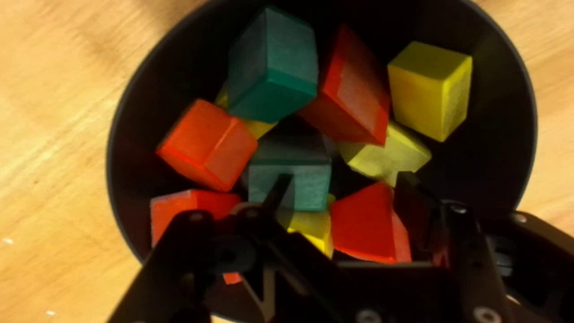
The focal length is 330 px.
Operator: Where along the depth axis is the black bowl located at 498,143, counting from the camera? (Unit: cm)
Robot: 14.3 cm.
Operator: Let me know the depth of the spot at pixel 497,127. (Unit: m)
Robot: I'd estimate 0.140 m.
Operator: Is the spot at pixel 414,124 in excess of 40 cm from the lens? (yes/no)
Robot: no
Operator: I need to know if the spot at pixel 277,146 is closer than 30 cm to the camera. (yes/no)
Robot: yes
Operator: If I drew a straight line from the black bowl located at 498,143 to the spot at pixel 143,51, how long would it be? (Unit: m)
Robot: About 0.171 m, straight-line.
